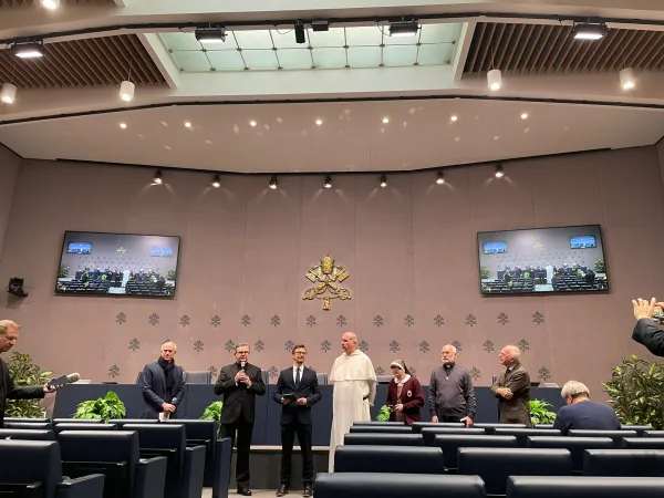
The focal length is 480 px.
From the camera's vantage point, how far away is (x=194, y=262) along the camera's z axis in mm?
9586

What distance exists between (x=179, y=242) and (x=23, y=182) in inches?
132

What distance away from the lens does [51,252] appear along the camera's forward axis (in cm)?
930

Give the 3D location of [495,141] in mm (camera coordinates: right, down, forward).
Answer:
(2966, -1960, 8750)

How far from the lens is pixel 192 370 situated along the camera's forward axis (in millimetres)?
8930

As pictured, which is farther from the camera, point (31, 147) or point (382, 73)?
point (31, 147)

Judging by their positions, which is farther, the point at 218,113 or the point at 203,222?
the point at 203,222

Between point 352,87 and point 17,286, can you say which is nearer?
point 352,87

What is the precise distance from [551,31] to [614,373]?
4829mm

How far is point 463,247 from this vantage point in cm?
939

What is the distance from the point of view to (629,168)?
880 centimetres

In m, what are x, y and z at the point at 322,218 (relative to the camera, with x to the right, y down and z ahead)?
(-0.19, -0.63, 9.92)

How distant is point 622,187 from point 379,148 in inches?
176

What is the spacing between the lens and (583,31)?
535 cm

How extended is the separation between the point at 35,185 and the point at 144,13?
5.68 metres

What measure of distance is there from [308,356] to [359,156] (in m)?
3.97

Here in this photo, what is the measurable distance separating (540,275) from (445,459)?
7024 millimetres

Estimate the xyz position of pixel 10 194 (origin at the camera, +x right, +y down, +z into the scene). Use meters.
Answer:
(-6.30, -1.07, 9.44)

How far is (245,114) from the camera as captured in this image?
7.95m

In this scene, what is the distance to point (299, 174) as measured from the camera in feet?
33.4

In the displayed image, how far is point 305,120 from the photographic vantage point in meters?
8.13
